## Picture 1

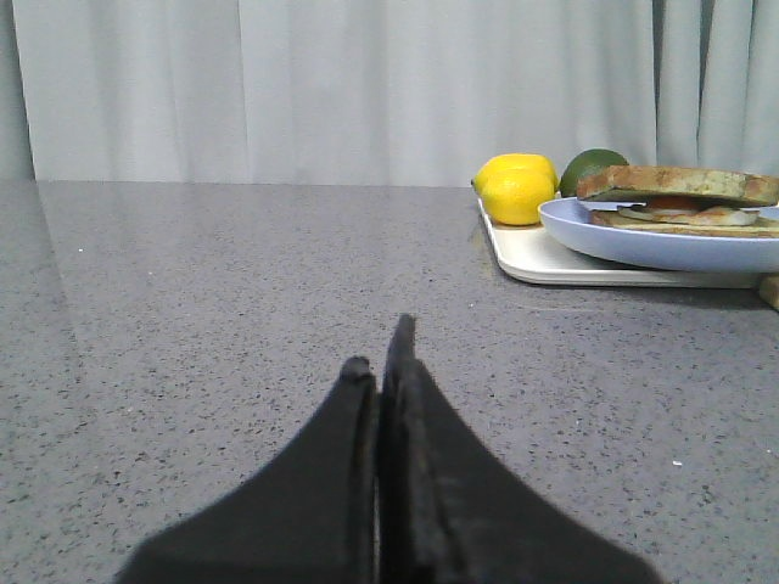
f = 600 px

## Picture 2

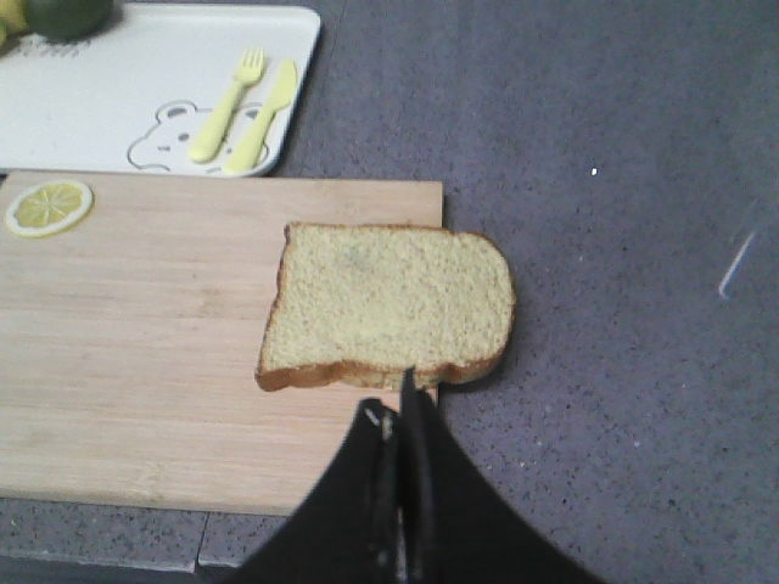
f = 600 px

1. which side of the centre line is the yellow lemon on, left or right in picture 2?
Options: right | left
left
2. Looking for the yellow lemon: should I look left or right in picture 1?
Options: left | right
right
